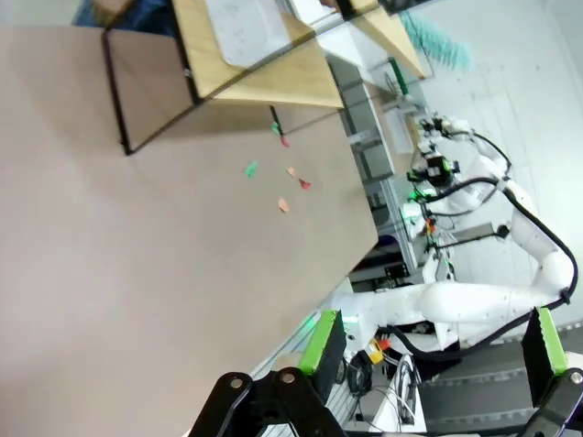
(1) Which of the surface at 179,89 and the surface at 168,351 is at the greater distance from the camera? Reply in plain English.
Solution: The more distant is the surface at 179,89.
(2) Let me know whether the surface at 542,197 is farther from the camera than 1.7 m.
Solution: yes
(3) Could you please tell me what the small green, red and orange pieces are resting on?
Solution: The brown tabletop
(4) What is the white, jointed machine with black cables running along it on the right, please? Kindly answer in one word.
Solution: Robot
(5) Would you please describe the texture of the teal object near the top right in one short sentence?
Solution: It looks fluffy and fringed.
